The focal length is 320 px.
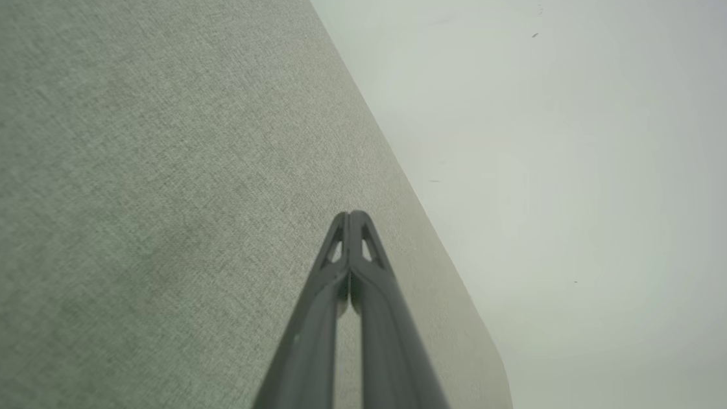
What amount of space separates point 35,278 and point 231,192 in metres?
0.097

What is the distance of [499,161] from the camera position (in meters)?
0.624

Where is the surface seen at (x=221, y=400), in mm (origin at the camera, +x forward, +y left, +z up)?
(140, 67, -93)

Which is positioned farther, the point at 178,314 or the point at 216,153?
the point at 216,153

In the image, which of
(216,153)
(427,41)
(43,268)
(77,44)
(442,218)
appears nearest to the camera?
(43,268)

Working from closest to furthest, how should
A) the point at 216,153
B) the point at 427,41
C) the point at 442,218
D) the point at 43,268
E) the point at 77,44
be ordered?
the point at 43,268 < the point at 77,44 < the point at 216,153 < the point at 427,41 < the point at 442,218

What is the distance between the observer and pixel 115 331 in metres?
0.113

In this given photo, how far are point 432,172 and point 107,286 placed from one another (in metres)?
0.593

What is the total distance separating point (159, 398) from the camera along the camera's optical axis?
0.390 feet

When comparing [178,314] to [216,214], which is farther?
[216,214]

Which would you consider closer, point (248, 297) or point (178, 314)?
point (178, 314)

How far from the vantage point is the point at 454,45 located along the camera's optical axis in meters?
0.539

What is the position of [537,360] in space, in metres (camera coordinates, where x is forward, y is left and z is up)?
(0.857, -0.479, -0.429)

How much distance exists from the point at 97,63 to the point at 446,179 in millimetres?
594

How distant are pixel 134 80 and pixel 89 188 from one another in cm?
6.4

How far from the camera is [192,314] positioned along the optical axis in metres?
0.140

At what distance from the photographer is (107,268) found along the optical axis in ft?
0.384

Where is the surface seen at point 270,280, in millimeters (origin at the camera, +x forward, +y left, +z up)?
(187, 57, -47)

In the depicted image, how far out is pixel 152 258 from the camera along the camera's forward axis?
0.434 ft

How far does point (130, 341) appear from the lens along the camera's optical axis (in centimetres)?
11.6

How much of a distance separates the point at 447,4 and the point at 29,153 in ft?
1.867

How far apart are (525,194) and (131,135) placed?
66.9 cm

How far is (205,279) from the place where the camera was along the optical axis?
151mm
